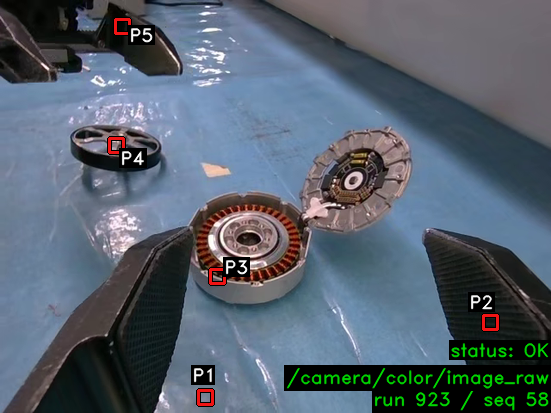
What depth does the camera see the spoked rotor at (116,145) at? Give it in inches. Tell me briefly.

The depth at the spoked rotor at (116,145) is 12.9 inches.

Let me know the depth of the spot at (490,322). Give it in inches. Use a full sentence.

Seen from the camera, the spot at (490,322) lies at a depth of 2.9 inches.

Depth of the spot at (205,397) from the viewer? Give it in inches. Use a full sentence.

The camera is separated from the spot at (205,397) by 7.8 inches.

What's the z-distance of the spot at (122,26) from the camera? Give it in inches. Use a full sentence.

In this image, the depth of the spot at (122,26) is roughly 7.9 inches.

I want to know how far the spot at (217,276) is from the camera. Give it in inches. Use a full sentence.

From where the picture was taken, the spot at (217,276) is about 8.8 inches away.

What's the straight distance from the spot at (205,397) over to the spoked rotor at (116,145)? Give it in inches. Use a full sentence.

The 3D distance between the spot at (205,397) and the spoked rotor at (116,145) comes to 9.6 inches.

